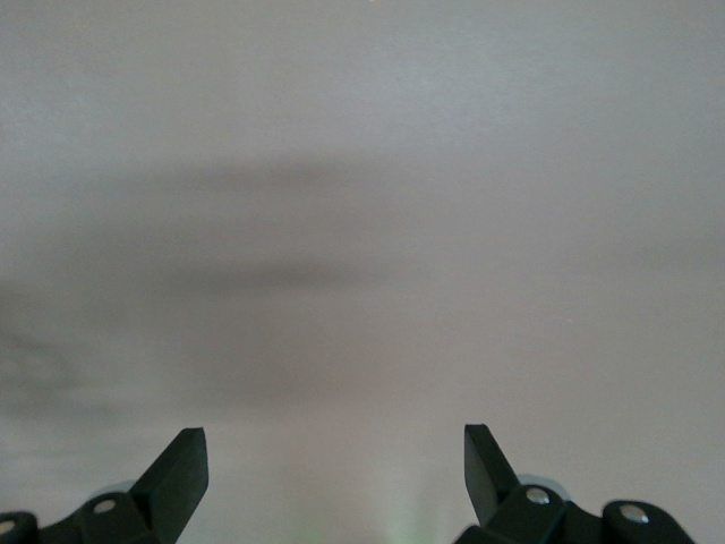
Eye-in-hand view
The spot at [384, 351] sits 530 mm from the camera.
The estimated depth of the spot at [259, 483] from the camera is 595 mm.
The vector from the spot at [187, 346] to the spot at [693, 500] has a length of 707 mm.
The spot at [469, 240] sits 486 mm from the camera.
distance from the spot at [259, 483] to the spot at [384, 351] is roughly 262 mm
The Euclidean distance from the spot at [469, 240] to the spot at [195, 170] measures 305 mm.
Looking through the camera, the spot at [187, 346] is about 529 mm away.
